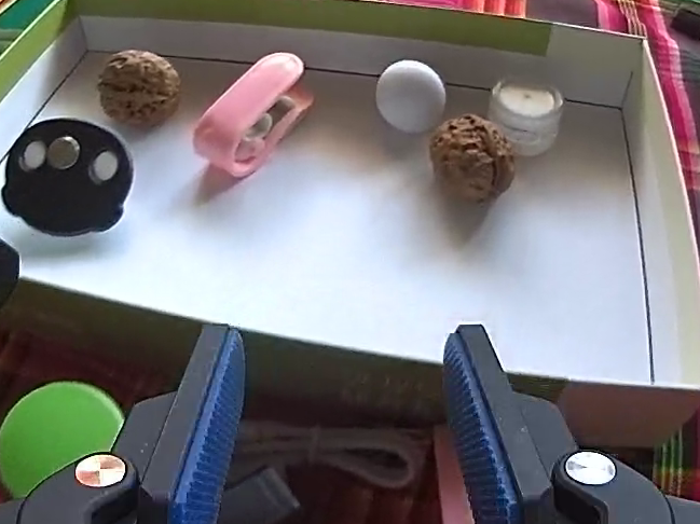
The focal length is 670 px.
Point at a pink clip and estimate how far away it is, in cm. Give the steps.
Pixel: (261, 108)
Edges: (209, 162), (303, 67)
Span in the image = √((303 − 209)² + (162 − 67)²) = 134 px
Actual span ≈ 4.7 cm
Depth = focal length × actual span / span in the image = 670 × 4.7 / 134 = 23.5 cm
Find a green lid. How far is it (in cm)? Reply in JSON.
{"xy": [57, 424], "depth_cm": 13.7}
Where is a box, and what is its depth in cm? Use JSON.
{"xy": [344, 263], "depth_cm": 20.5}
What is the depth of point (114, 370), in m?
0.179
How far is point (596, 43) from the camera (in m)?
0.234
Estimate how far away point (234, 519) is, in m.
0.127
